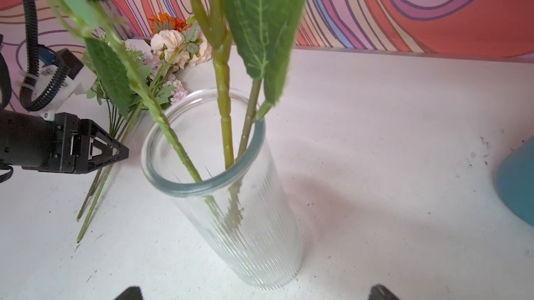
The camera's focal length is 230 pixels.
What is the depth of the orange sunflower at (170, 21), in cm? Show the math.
Real size ≈ 8.4 cm
Edges: (149, 23), (184, 20)
Apparent size = sqrt((184 - 149)^2 + (23 - 20)^2) = 35 px
Depth = focal length * real size / apparent size = 230 * 8.4 / 35 = 55.2 cm
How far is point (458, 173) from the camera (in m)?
0.278
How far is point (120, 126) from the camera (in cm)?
44.3
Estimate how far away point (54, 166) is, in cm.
27.5
